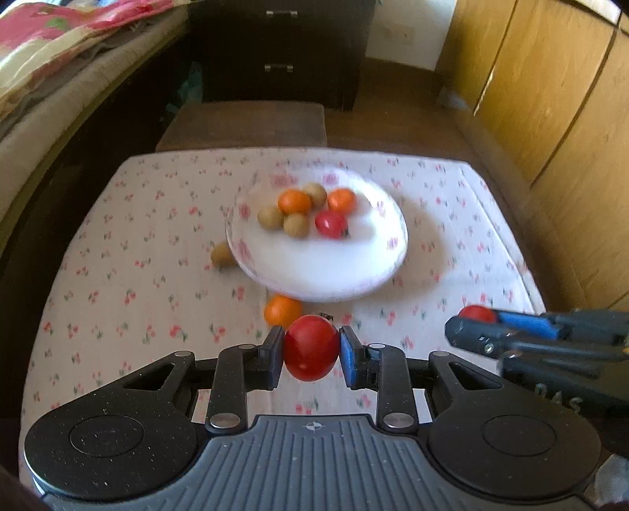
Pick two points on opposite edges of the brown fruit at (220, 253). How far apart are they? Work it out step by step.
Actual size ≈ 2.4 cm
Edge pixels: (216, 244), (226, 268)
Size in pixels = √((226 − 216)² + (268 − 244)²) = 26 px
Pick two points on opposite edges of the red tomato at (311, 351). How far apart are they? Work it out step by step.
Actual size ≈ 3.3 cm
Edge pixels: (311, 315), (311, 381)
Size in pixels = 381 − 315 = 66 px
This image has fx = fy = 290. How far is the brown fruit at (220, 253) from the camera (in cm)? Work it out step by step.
Depth = focal length × actual size ÷ size in pixels = 290 × 2.4 ÷ 26 = 26.8 cm
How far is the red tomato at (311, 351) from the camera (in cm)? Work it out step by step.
Depth = focal length × actual size ÷ size in pixels = 290 × 3.3 ÷ 66 = 14.5 cm
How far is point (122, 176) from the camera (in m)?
0.356
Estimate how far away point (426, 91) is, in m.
1.183
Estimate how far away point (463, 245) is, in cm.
32.9
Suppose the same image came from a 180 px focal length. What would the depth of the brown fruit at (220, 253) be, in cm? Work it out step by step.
Depth = focal length × actual size ÷ size in pixels = 180 × 2.4 ÷ 26 = 16.6 cm
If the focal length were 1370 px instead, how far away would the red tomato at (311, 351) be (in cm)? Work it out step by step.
Depth = focal length × actual size ÷ size in pixels = 1370 × 3.3 ÷ 66 = 68.5 cm
